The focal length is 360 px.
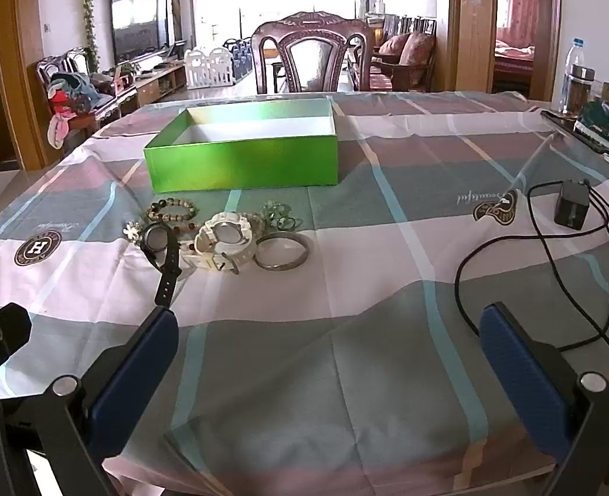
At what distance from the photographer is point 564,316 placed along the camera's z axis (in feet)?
0.883

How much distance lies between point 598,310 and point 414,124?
0.518 metres

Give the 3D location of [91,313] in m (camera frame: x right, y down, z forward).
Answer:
(-0.214, 0.071, 0.314)

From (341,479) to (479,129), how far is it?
69.5 centimetres

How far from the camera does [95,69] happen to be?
324.9 cm

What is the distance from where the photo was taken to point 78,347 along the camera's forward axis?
0.279 m

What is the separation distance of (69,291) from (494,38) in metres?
2.654

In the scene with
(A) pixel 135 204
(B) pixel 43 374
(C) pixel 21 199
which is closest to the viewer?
(B) pixel 43 374

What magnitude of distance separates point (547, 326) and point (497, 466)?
135 millimetres

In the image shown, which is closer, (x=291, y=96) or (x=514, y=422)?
(x=514, y=422)

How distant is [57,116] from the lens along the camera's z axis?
8.265 feet

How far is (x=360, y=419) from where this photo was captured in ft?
0.747

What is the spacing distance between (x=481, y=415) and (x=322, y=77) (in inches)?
48.00

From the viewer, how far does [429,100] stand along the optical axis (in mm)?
850

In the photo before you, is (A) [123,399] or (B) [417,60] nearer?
(A) [123,399]

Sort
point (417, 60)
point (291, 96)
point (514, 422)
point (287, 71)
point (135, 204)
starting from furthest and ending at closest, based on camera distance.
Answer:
point (417, 60)
point (287, 71)
point (291, 96)
point (135, 204)
point (514, 422)

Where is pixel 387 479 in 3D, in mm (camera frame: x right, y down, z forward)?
(52, 159, 203)

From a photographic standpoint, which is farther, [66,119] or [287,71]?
[66,119]

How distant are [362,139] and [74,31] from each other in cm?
399.5

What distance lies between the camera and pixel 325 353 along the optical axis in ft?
0.903

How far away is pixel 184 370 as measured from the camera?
266 millimetres

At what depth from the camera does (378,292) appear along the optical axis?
0.328 meters

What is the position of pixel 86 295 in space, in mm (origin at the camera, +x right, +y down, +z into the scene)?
(-233, 57, 334)
